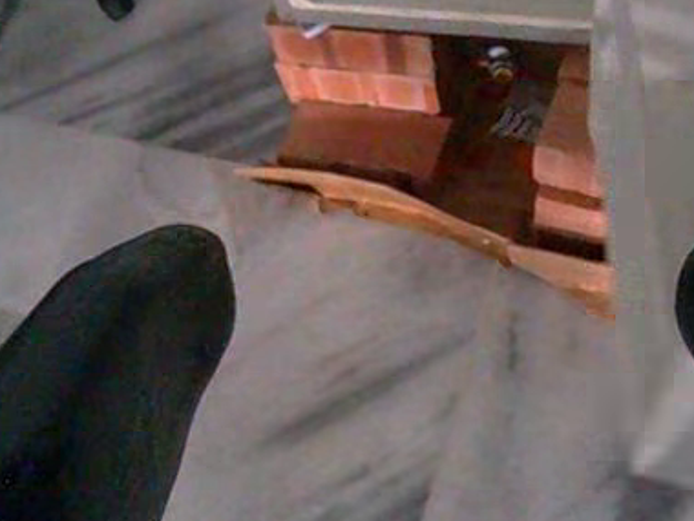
Looking through the camera, point (178, 395) is about 0.091 m away.
Of point (220, 165) and point (300, 499), the one nearer the lens is point (300, 499).
The distance between the lens and point (455, 163) is 0.898 m.
Point (501, 412) is at a depth of 0.756 m.
Point (300, 499) and point (141, 311) sit about 0.714 m from each other.
Measured from the camera, point (141, 311) is 0.080 m away.
distance from point (220, 165) to point (501, 412) is roughly 0.496 m
The camera is separated from point (346, 30) by 0.809 m.
